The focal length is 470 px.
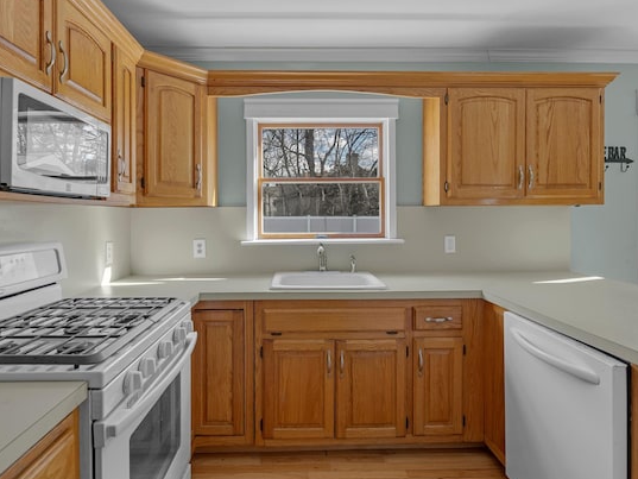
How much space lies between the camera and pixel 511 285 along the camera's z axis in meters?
2.46

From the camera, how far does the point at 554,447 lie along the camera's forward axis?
1708mm

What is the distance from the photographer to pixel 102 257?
2.49 metres

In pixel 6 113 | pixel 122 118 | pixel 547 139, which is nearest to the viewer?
pixel 6 113

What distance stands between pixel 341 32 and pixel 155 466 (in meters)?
2.37

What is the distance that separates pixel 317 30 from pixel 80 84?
1.46 m

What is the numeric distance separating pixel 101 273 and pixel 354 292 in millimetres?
1343

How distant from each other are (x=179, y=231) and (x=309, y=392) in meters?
1.29

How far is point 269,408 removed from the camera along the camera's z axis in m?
2.36

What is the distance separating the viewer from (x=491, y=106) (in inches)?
108

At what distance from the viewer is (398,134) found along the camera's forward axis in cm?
304

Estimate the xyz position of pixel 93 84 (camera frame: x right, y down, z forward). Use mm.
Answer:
(-884, -604, 1816)

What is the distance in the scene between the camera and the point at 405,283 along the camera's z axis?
2576 millimetres

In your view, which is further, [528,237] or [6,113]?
[528,237]

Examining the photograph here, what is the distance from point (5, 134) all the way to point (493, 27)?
2.54 meters

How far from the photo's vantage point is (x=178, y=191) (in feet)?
8.25

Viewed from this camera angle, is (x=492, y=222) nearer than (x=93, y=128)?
No

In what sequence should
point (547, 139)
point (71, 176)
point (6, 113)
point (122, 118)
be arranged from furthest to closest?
1. point (547, 139)
2. point (122, 118)
3. point (71, 176)
4. point (6, 113)

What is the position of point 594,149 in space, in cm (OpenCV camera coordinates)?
(159, -52, 280)

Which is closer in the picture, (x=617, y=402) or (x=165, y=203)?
(x=617, y=402)

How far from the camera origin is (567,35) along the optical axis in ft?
9.38

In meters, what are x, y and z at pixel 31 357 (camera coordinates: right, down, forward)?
(-0.69, 0.28, 1.11)

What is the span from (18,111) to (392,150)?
2.22 metres
